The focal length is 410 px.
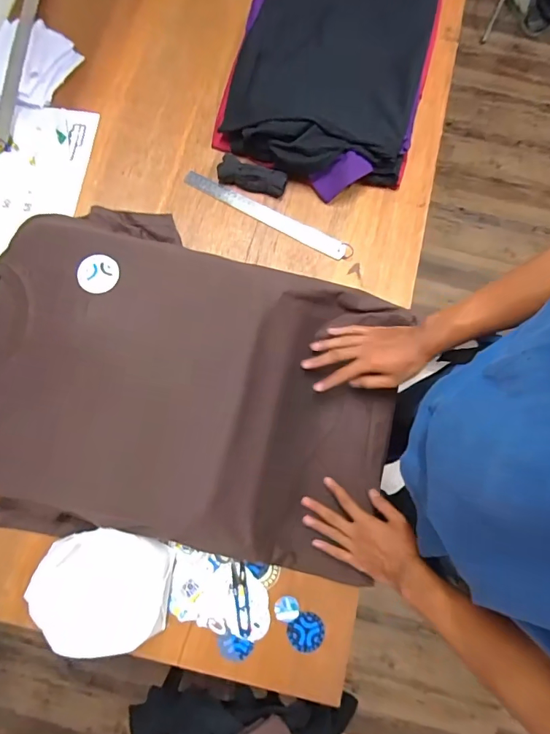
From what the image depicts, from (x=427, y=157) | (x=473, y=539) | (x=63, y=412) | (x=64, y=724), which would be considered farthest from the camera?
(x=64, y=724)

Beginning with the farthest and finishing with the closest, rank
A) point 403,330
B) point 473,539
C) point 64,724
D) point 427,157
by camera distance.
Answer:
1. point 64,724
2. point 427,157
3. point 403,330
4. point 473,539

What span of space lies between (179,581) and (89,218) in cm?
62.3

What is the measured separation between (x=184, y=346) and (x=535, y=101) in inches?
80.04

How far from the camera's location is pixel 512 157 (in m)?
1.70

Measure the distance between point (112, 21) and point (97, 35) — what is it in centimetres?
4.4

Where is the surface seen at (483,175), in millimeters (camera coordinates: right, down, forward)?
(859, -787, 1681)

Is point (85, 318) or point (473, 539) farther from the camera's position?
point (85, 318)

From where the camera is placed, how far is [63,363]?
568 mm

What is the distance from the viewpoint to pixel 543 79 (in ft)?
5.87

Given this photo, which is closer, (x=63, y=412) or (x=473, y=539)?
(x=473, y=539)

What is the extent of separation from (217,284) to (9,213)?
1.436 feet

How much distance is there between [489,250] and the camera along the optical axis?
1.63 m

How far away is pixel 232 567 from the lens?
2.093 ft

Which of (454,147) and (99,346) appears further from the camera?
(454,147)

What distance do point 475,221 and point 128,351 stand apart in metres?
1.57

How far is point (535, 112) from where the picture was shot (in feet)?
5.72

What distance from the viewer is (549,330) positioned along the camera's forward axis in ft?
1.17

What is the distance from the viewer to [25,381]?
1.850 feet

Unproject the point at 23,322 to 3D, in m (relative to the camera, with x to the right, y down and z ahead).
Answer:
(-0.362, -0.065, 0.589)

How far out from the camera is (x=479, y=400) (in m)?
0.42

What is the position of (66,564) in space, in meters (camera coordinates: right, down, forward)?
(-0.318, 0.300, 0.622)

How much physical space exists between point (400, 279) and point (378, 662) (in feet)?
4.20
